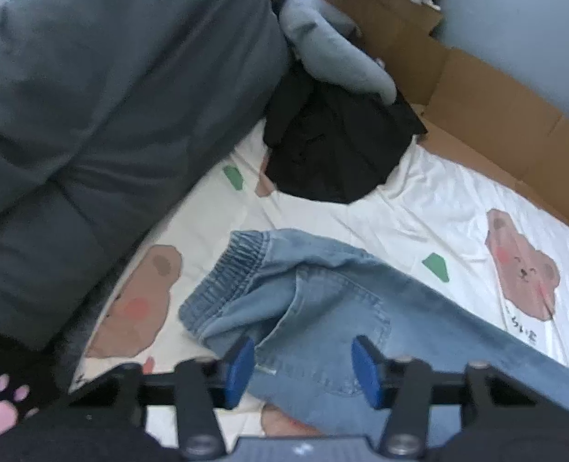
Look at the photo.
farther from lens, the black garment @ x=333, y=145 or the grey quilt @ x=75, y=99: black garment
farther from lens, the bed @ x=444, y=195 or pixel x=118, y=21: bed @ x=444, y=195
farther from lens, pixel x=205, y=415 or pixel x=474, y=264: pixel x=474, y=264
